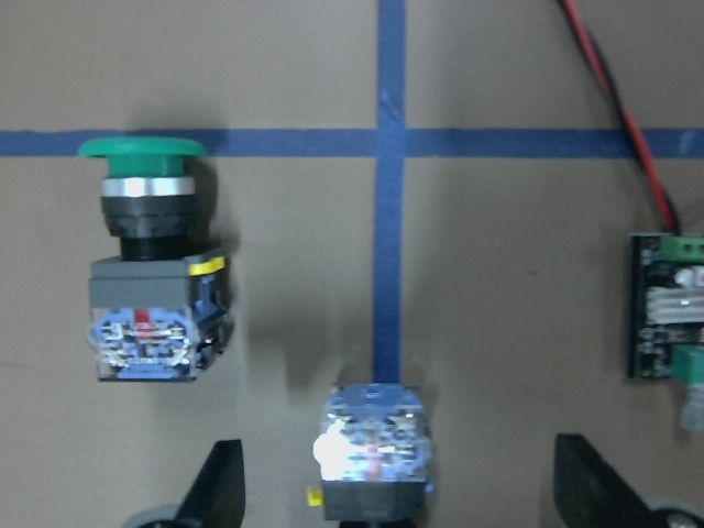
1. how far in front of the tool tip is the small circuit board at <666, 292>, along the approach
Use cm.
1.1 centimeters
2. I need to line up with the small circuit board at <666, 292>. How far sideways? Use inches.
Right: 3.5 inches
